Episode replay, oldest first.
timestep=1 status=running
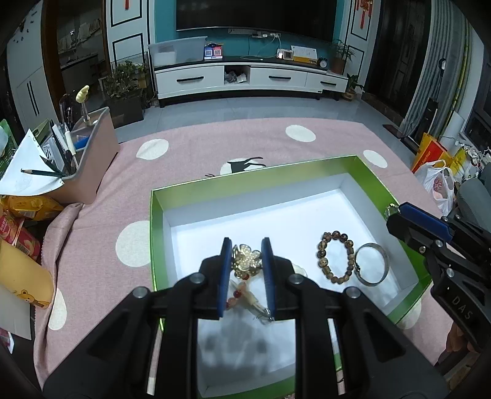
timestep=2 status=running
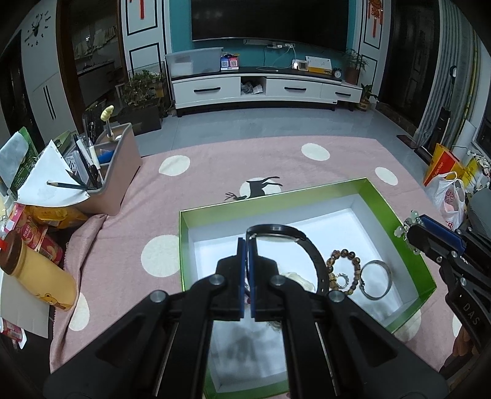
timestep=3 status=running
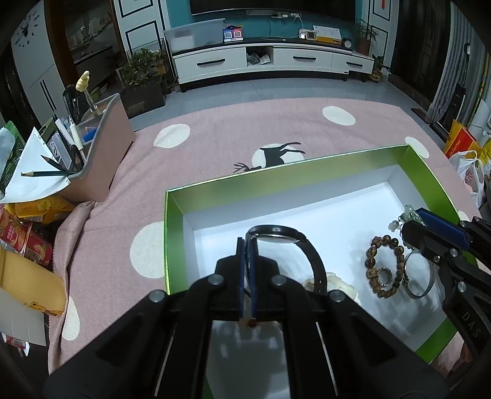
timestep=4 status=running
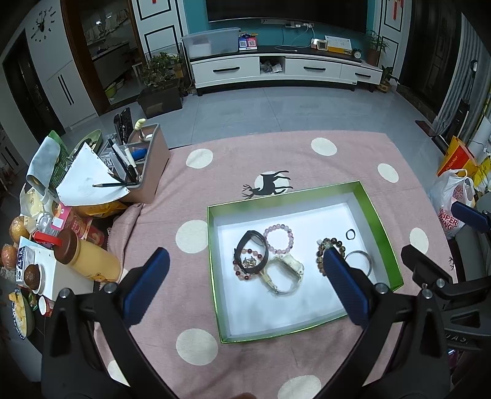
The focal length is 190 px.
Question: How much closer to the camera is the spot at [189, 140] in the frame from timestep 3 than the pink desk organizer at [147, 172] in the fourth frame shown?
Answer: 69 mm

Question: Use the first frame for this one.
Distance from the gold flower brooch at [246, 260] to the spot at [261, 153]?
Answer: About 264 mm

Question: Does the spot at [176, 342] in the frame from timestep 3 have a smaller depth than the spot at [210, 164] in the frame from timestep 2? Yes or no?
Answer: Yes

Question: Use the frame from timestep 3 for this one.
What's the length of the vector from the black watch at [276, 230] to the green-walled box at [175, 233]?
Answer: About 77 mm

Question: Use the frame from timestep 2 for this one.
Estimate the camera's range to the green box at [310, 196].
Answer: About 244 mm

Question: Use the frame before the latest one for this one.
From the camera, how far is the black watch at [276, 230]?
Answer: About 115 mm

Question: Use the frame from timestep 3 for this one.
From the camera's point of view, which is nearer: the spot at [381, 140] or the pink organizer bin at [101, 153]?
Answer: The pink organizer bin at [101, 153]

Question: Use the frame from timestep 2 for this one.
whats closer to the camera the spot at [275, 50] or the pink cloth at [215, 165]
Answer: The pink cloth at [215, 165]

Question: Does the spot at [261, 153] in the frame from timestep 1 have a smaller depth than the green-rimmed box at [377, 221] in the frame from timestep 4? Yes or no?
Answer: No

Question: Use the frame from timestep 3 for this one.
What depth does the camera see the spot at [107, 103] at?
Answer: About 248 mm

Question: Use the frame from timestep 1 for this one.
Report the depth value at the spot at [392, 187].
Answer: About 310 mm

